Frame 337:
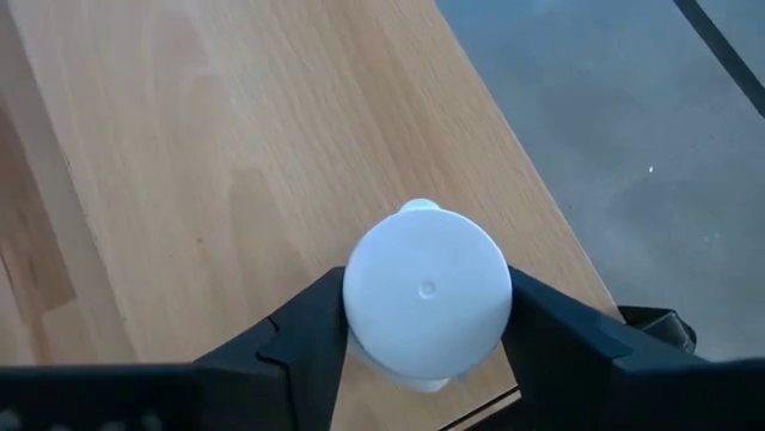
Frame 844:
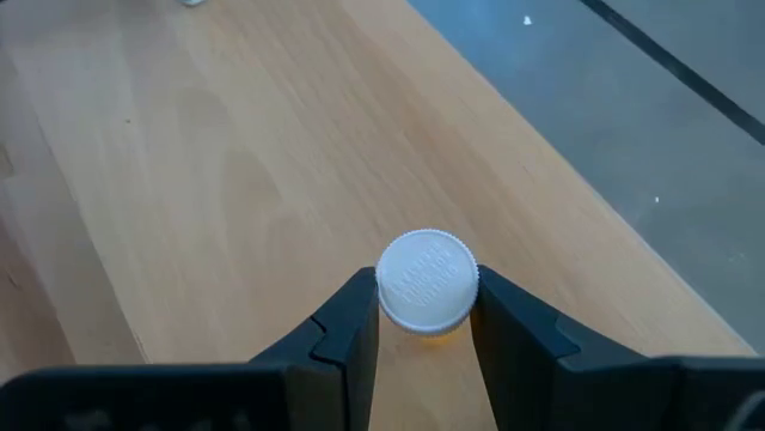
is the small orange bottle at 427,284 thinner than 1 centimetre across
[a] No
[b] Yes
[a]
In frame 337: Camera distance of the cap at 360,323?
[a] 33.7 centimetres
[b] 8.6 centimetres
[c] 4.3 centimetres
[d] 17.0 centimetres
[b]
